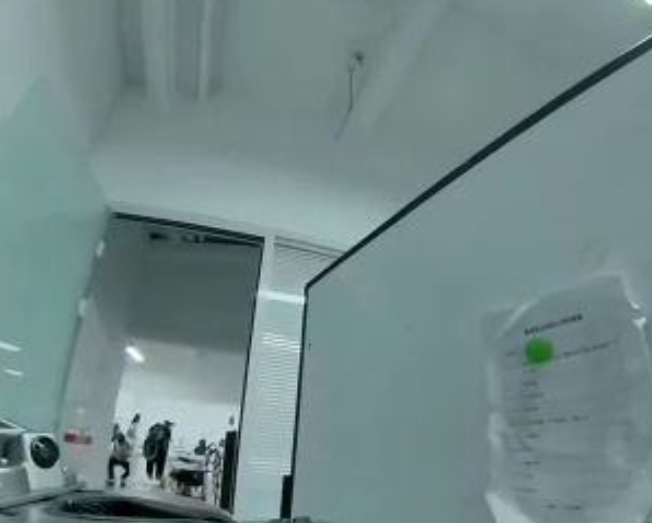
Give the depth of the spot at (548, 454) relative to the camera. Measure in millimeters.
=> About 293 millimeters
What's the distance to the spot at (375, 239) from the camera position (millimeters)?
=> About 764 millimeters
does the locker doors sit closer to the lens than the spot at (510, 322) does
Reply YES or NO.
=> Not in view
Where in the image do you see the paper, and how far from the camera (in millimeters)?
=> (578, 408), 292 millimeters
